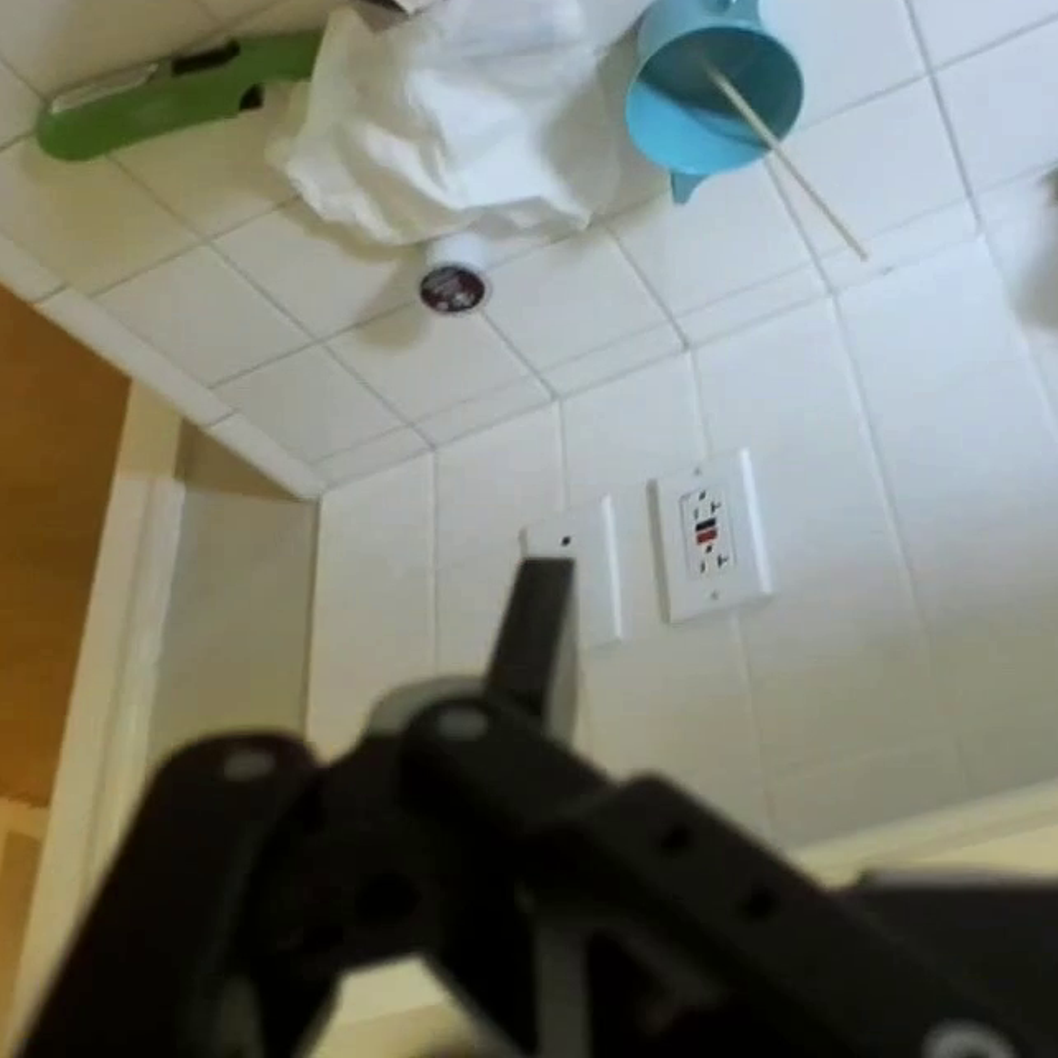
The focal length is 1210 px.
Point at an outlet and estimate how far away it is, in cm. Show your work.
Pixel: (712, 549)
Endpoints: (659, 544), (760, 527)
Size in pixels = sqrt((760 - 659)**2 + (544 - 527)**2) = 102 px
Real size ~ 6.9 cm
Depth = focal length * real size / size in pixels = 1210 * 6.9 / 102 = 81.9 cm
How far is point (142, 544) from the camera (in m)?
1.022
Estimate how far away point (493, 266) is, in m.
0.786
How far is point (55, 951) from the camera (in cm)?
84.4
